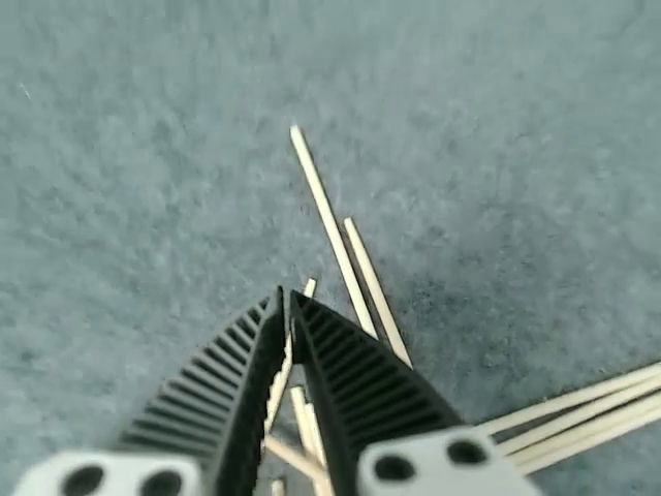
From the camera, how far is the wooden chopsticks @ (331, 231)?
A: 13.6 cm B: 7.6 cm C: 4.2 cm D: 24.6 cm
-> D
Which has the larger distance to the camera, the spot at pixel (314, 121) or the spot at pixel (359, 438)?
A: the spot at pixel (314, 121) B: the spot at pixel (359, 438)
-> A
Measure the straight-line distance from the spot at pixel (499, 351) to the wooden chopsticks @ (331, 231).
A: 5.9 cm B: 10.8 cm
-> B
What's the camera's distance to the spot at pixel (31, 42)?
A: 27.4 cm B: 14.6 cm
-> A
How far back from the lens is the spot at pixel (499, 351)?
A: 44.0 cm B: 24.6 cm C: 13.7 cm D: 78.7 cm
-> B
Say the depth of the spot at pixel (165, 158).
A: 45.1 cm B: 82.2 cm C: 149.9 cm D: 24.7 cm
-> D
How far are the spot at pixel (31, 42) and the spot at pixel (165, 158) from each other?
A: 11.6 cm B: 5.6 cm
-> A
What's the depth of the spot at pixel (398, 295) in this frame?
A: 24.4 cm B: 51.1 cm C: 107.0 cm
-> A
